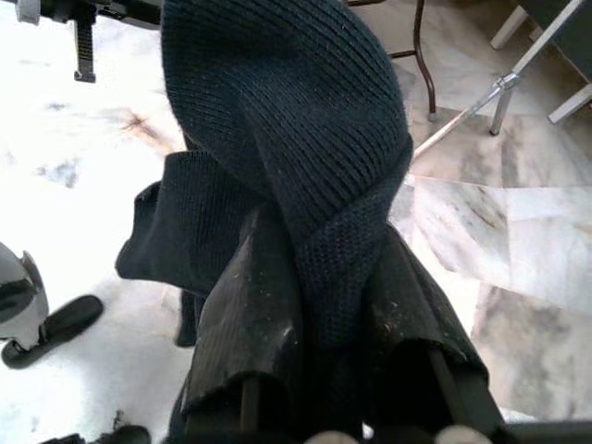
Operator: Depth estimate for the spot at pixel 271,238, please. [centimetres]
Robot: About 6.8 cm
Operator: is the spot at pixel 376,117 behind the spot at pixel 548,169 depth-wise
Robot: No
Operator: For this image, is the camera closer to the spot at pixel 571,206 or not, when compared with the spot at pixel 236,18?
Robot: No
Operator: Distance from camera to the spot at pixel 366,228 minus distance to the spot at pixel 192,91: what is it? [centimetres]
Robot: About -2.1 cm
